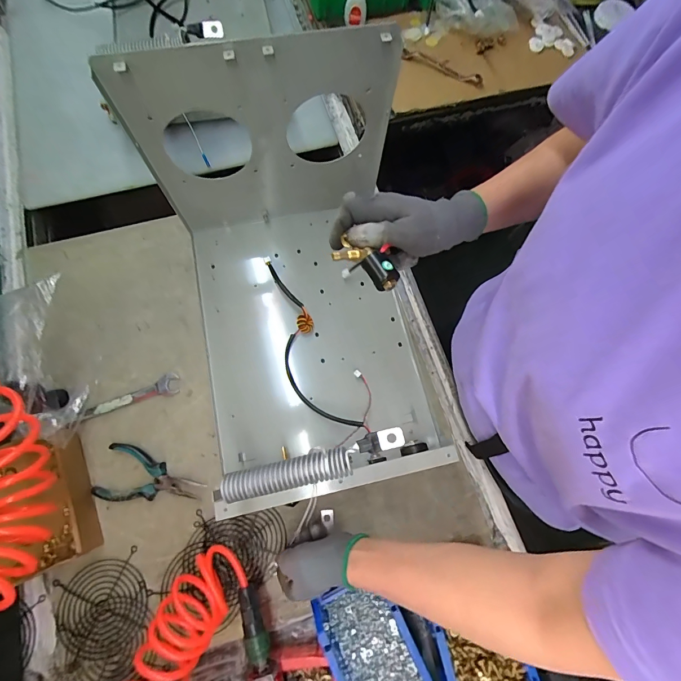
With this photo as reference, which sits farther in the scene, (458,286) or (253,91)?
(458,286)

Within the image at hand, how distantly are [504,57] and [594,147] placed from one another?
0.73 m

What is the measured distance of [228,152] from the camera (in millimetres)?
677

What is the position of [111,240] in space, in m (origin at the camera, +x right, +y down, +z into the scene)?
(-0.405, -0.177, 0.632)

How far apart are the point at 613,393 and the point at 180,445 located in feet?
1.78

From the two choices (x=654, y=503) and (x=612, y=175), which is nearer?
(x=654, y=503)

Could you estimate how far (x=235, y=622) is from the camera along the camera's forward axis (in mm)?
482

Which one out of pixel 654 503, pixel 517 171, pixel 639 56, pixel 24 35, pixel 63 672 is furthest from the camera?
pixel 24 35

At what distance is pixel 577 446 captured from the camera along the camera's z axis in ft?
0.79

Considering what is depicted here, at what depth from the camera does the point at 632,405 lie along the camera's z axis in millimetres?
203

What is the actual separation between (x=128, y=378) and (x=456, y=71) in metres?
0.88

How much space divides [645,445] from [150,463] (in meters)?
0.56

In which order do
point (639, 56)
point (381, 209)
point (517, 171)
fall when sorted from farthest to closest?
point (517, 171)
point (381, 209)
point (639, 56)

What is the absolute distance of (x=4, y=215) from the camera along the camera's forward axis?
654 millimetres

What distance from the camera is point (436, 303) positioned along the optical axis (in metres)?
0.98

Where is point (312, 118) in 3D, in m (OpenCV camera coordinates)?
(-0.055, -0.438, 0.703)

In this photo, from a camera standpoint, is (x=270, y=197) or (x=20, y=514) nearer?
(x=20, y=514)

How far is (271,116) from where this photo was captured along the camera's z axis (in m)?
0.45

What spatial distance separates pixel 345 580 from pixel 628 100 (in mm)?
469

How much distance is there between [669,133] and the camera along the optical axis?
0.20m

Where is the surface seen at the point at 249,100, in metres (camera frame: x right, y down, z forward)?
(-0.106, -0.280, 0.416)

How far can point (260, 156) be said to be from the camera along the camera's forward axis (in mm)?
508

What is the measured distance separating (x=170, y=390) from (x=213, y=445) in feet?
0.36
